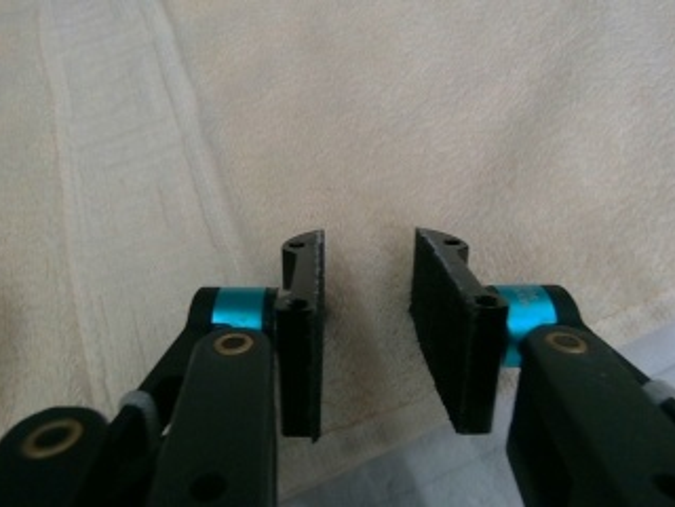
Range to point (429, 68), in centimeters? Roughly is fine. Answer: Around 15 centimeters.
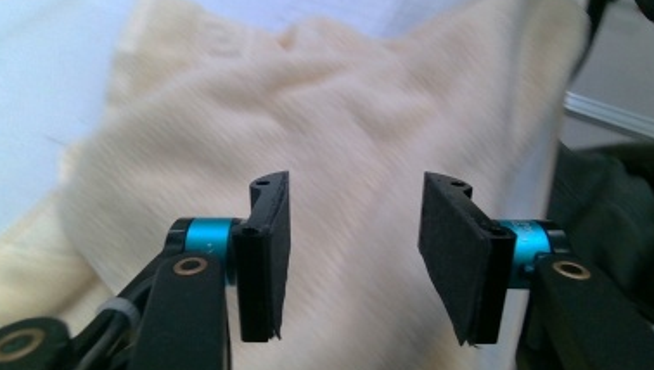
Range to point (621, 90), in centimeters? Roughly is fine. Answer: Around 108 centimeters.
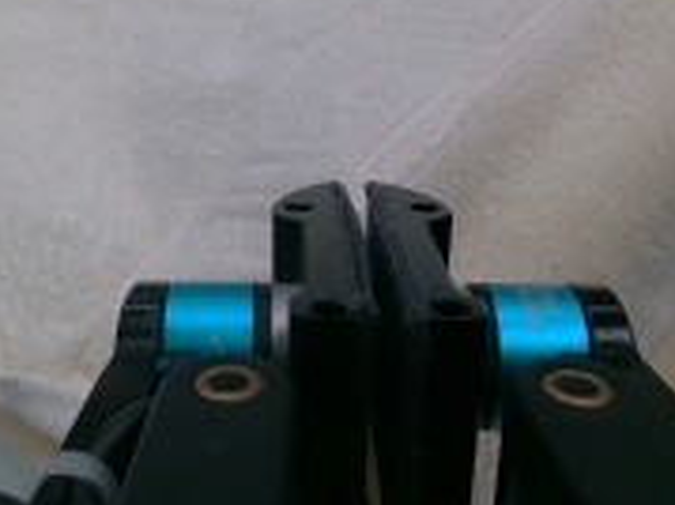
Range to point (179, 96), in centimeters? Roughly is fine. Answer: Around 23 centimeters.
